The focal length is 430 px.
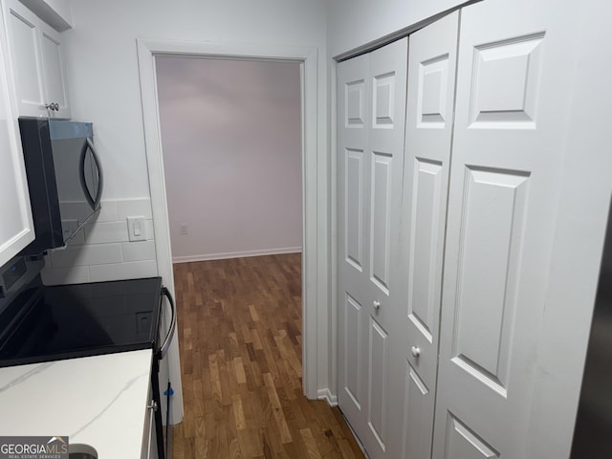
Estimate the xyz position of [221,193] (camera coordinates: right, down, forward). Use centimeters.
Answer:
(-100, -42, 504)

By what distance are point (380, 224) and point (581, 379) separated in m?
1.01

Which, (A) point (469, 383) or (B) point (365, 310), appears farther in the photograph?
(B) point (365, 310)

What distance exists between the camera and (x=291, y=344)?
10.6 feet

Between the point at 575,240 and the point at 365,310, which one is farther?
the point at 365,310

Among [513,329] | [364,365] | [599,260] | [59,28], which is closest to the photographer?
[599,260]

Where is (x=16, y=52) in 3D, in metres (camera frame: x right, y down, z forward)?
(-0.86, -0.53, 1.26)

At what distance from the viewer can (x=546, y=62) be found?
2.96 ft

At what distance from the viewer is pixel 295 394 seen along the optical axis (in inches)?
104

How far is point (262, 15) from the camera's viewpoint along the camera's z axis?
204 centimetres

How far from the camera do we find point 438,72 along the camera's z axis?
1.29 meters

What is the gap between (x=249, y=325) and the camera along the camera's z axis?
11.6 feet

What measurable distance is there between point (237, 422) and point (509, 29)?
2.27m

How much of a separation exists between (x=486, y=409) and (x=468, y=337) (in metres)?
0.20

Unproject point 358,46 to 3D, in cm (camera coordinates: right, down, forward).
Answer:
(22, -77, 180)

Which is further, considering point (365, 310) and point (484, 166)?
point (365, 310)

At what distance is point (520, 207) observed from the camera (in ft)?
3.30

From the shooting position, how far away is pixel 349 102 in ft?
6.49

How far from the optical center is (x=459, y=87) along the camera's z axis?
1.18m

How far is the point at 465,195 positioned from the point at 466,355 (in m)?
0.47

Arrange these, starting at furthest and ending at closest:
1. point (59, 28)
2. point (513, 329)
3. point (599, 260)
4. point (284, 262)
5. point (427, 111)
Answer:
point (284, 262) → point (59, 28) → point (427, 111) → point (513, 329) → point (599, 260)

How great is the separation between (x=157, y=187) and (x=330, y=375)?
147 centimetres

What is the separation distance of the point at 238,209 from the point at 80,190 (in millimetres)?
3608
